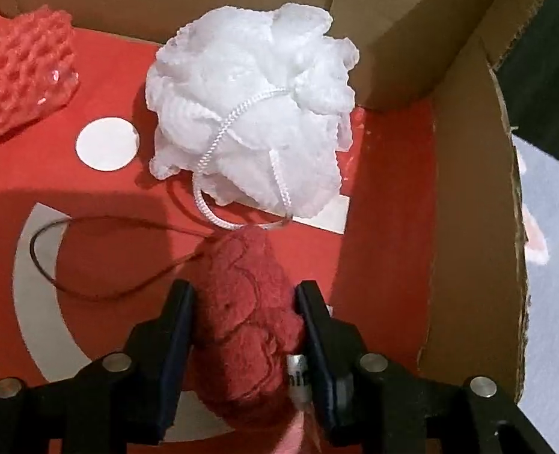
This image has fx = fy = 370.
what is distance of the point at (x=488, y=20) to the camera
In cm, please. A rough figure will do. Answer in JSON.
Answer:
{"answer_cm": 13}
For this image, determine the depth of the point at (x=421, y=299). In cm, please. A rough figure will do. Answer in JSON.
Answer:
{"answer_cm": 14}
between the point at (x=105, y=51) and the white bath pouf at (x=252, y=115) which is further from camera
Answer in JSON.
Answer:
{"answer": "point at (x=105, y=51)"}
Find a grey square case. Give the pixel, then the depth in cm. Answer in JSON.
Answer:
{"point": null, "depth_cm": null}
